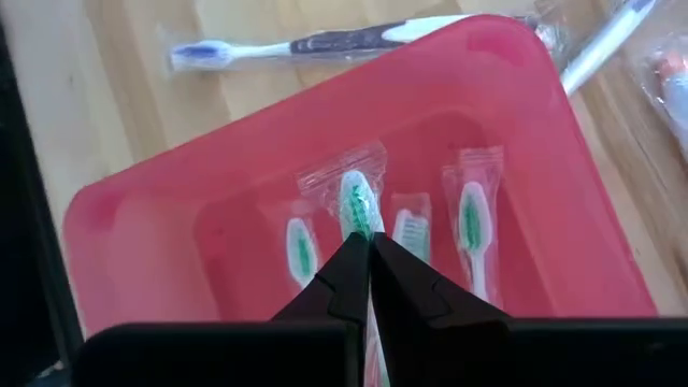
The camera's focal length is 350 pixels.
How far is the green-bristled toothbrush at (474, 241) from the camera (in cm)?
15.8
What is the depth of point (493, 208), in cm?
16.2
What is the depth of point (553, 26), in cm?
15.6
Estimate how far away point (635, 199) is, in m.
0.148
